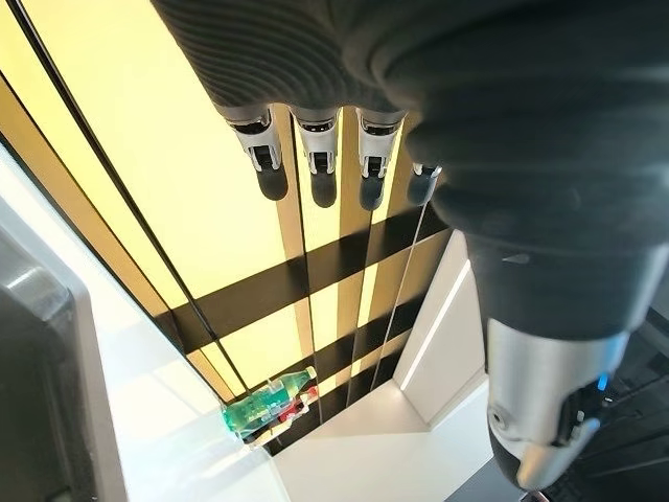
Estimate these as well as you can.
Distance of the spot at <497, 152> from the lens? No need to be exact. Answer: Roughly 0.06 m
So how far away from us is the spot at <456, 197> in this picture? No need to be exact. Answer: Roughly 0.07 m
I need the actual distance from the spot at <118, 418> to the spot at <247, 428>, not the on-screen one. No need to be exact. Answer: Roughly 0.57 m
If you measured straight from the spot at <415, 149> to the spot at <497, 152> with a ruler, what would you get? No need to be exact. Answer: Roughly 0.02 m
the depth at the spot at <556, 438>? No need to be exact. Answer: Roughly 0.11 m
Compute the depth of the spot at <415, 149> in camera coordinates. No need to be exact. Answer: Roughly 0.07 m
